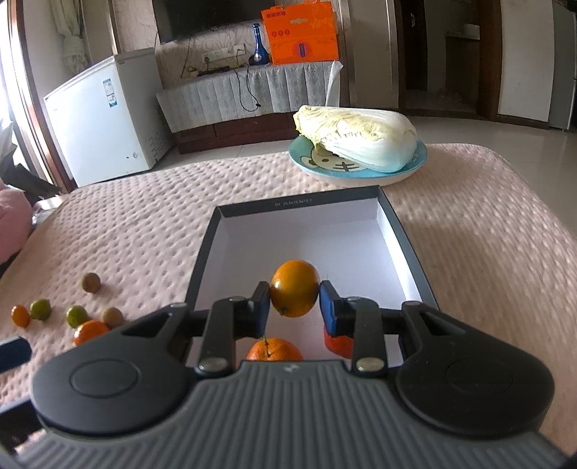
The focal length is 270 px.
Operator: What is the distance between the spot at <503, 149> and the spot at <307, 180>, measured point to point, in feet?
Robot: approximately 6.2 feet
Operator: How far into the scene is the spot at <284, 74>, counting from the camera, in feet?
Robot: approximately 4.6 feet
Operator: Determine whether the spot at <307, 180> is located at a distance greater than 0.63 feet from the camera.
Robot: yes
